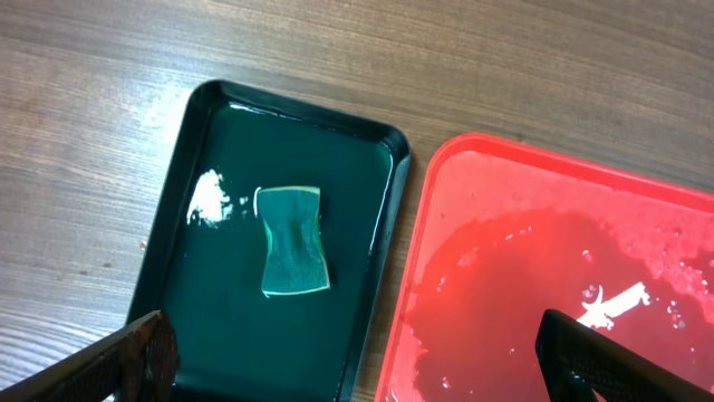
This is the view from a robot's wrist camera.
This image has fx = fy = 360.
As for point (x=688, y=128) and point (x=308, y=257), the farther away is point (x=688, y=128).
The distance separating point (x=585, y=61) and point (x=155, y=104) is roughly 16.4 inches.
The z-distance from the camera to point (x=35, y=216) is 12.1 inches.
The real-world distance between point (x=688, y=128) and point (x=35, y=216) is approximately 24.7 inches.
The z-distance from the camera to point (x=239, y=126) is 12.8 inches.
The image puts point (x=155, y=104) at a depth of 12.7 inches.
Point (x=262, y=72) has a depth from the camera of 13.1 inches.
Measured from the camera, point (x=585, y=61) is 14.3 inches away.
